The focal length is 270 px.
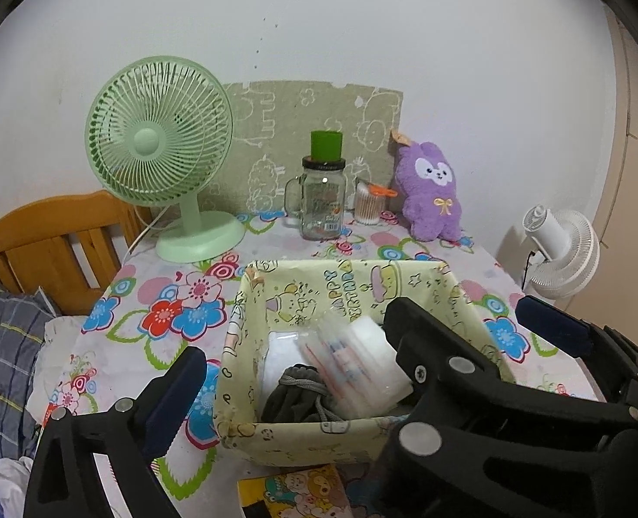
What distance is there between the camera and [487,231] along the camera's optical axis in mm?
701

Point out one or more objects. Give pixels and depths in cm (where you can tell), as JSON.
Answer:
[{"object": "green desk fan", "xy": [161, 153], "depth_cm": 27.0}, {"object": "cartoon tissue pack", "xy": [295, 503], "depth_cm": 12.5}, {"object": "pale yellow cartoon-print fabric bin", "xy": [343, 442], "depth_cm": 11.7}, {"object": "grey drawstring pouch", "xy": [295, 398], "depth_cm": 18.6}, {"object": "wooden headboard", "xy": [48, 240]}, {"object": "cotton-swab jar", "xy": [369, 205], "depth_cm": 51.9}]

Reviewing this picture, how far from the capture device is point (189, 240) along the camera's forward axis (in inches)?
16.59

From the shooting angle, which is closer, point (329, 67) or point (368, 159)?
point (329, 67)

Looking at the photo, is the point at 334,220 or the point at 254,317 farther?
the point at 334,220

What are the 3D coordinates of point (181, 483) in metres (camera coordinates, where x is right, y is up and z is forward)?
(-0.112, -0.183, 0.139)

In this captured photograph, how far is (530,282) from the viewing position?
0.621 m

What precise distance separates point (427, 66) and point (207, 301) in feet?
2.050

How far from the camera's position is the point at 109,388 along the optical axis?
0.198 meters

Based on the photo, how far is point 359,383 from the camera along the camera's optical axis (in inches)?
7.39

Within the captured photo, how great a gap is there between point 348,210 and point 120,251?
58.1 centimetres

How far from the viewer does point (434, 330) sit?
7.2 centimetres

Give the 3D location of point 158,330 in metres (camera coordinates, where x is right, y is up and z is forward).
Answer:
(-0.199, -0.086, 0.280)

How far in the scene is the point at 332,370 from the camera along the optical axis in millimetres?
201

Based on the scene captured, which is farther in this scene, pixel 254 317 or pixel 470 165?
pixel 470 165

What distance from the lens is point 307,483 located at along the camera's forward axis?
0.139 metres

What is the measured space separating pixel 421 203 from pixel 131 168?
1.590ft

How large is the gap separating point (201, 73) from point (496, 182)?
74.1cm
